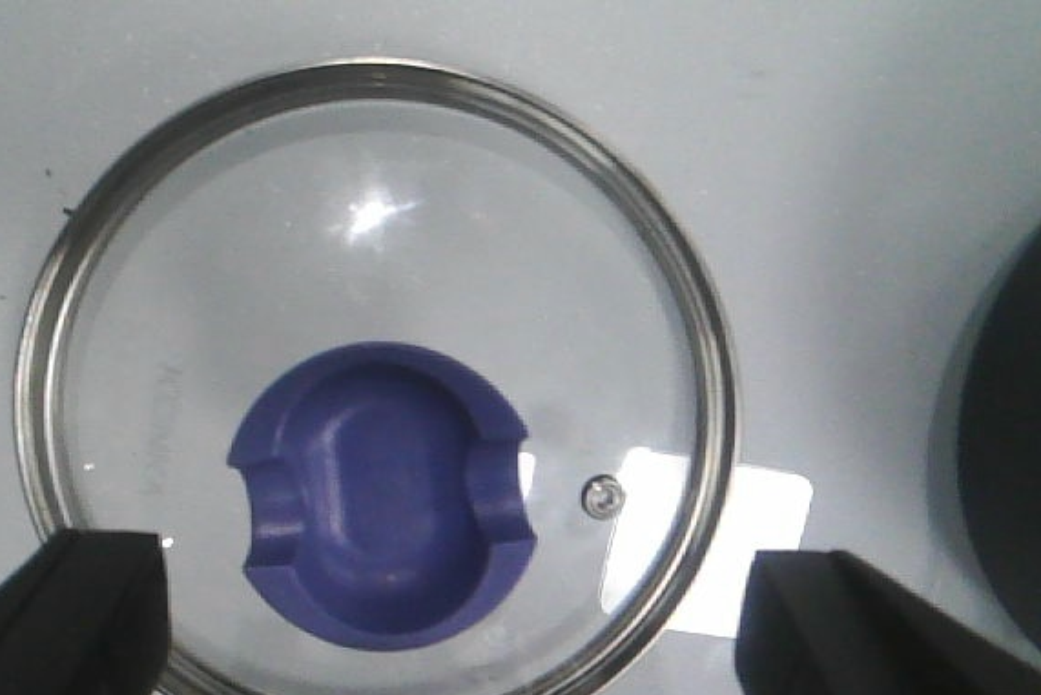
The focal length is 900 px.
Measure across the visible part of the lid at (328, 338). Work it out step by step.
Actual size ≈ 17.2 cm
Endpoints: (162, 125), (599, 687)
Size in the image = sqrt((599 - 162)^2 + (687 - 125)^2) = 712 px
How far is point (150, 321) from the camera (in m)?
0.213
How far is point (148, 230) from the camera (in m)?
0.209
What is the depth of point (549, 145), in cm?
20.8
